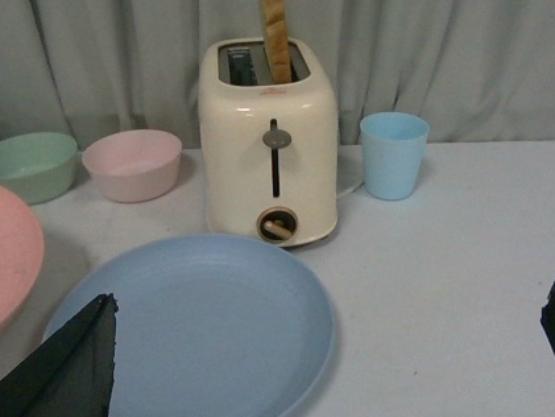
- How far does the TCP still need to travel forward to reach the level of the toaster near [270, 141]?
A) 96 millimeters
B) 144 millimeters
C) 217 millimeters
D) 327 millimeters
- D)
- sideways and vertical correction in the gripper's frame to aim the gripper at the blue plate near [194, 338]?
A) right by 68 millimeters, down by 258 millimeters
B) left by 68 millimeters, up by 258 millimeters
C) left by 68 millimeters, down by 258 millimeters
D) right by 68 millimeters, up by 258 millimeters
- C)
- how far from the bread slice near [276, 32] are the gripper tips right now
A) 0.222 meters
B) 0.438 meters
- B)
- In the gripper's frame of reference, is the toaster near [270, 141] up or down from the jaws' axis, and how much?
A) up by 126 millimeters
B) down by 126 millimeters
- B)
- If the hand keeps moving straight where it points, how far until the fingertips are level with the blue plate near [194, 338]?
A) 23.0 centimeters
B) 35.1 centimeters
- A)
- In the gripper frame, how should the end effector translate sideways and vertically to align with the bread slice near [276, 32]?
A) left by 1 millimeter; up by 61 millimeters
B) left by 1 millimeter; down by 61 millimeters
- B)
